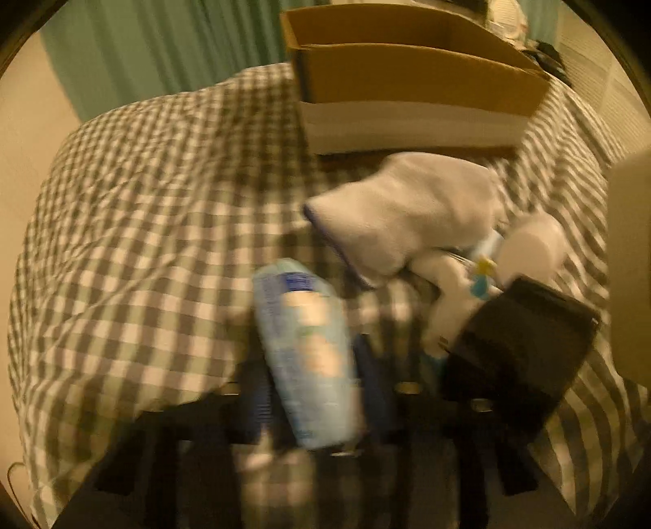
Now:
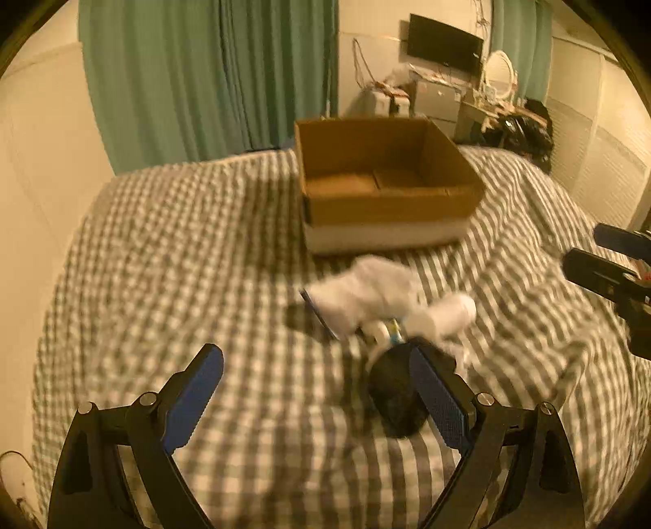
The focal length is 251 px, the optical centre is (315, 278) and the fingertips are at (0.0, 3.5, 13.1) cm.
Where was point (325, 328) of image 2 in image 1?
[349, 271]
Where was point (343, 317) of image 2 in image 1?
[379, 246]
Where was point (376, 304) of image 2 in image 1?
[437, 220]
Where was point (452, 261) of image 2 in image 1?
[513, 175]
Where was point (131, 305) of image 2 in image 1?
[66, 269]
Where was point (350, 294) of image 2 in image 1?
[390, 202]
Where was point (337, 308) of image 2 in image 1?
[369, 230]
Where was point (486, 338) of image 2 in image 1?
[577, 283]
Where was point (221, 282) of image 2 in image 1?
[182, 213]
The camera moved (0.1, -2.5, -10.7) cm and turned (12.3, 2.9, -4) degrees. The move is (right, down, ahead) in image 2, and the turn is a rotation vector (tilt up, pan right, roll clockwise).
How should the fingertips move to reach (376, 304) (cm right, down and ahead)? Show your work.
Match in image 1: (437, 220)
Lens distortion: too large to triangulate
Depth ~ 22.7 cm
Right of the camera = (x - centre x) * depth / focal length = (376 - 315) * 22.7 / 251 = 5.5 cm
Down from the camera = (y - centre y) * depth / focal length = (304 - 278) * 22.7 / 251 = 2.4 cm
From the fingertips = (right, down, depth) - fingertips = (5.5, 2.4, 22.7) - (0.0, 3.5, 13.1) = (5.5, -1.1, 9.6) cm
Between the fingers? no
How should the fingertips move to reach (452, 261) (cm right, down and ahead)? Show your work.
Match in image 1: (513, 175)
Lens distortion: too large to triangulate
Depth ~ 30.0 cm
Right of the camera ~ 18.4 cm
Down from the camera ~ -2.3 cm
From the fingertips = (right, down, depth) - fingertips = (18.4, -2.3, 30.0) - (0.0, 3.5, 13.1) = (18.4, -5.8, 16.9) cm
Between the fingers? no
